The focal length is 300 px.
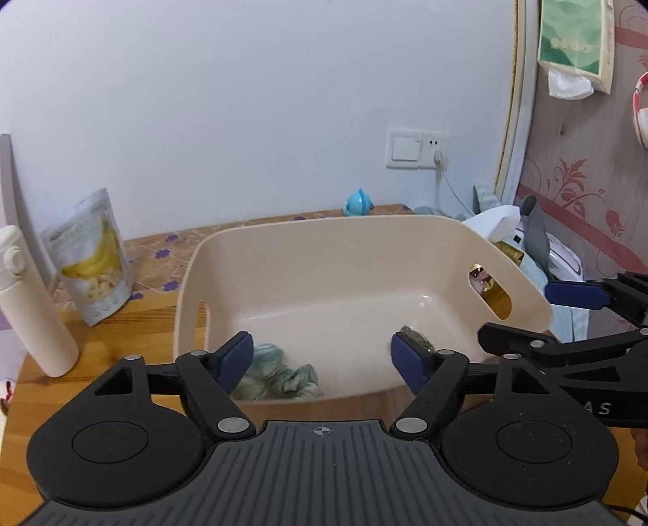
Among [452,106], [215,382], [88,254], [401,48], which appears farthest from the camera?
[452,106]

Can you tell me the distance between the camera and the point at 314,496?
0.134 ft

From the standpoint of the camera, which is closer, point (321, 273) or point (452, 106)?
point (321, 273)

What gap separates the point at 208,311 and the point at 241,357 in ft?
0.54

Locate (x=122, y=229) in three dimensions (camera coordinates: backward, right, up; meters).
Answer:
(-0.496, -0.390, 0.070)

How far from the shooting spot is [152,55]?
1.148 feet

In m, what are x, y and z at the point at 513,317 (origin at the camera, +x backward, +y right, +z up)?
(-0.246, 0.185, -0.051)

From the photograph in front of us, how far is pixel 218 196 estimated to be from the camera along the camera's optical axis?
1.761 feet

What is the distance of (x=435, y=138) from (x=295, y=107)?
33.1cm

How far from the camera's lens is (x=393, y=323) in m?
0.35

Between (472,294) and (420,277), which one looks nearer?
(472,294)

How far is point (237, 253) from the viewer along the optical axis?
306 mm

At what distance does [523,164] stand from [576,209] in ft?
0.68

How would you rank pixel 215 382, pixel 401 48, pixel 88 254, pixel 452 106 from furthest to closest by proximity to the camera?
1. pixel 452 106
2. pixel 401 48
3. pixel 88 254
4. pixel 215 382

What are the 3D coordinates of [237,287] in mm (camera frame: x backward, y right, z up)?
(-324, -93, -25)

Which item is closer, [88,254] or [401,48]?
[88,254]

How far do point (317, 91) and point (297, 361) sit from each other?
458 mm

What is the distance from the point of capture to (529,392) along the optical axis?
0.07m

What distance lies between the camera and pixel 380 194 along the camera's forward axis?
655mm

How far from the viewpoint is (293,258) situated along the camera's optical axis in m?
0.33

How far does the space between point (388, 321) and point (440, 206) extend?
0.49 metres

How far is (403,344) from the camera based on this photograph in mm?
128

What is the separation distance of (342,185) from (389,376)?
16.87 inches
